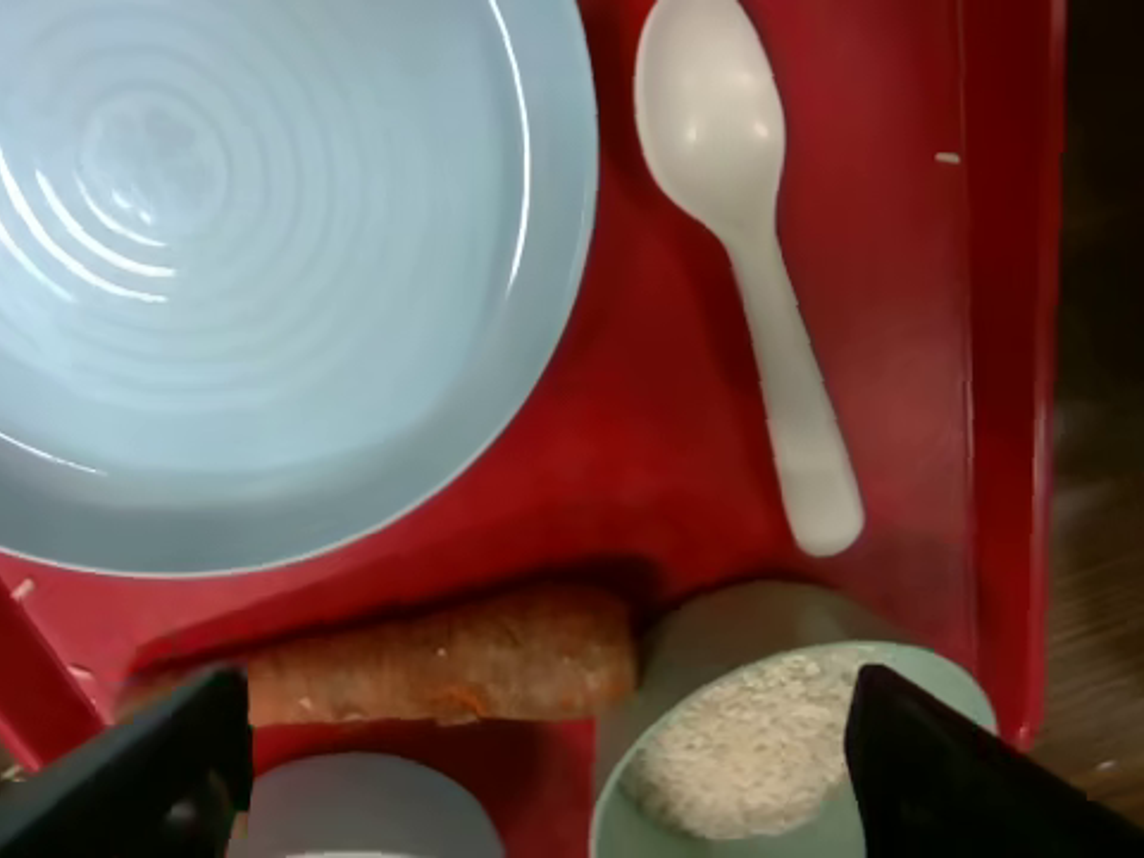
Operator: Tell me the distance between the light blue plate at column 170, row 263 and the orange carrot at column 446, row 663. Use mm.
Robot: 118 mm
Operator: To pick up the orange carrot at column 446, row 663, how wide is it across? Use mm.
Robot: 29 mm
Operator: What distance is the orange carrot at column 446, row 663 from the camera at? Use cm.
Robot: 20.2 cm
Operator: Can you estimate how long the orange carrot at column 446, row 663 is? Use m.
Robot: 0.107 m
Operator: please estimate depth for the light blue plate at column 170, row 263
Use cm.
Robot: 17.5 cm
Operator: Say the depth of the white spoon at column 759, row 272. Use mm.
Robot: 190 mm
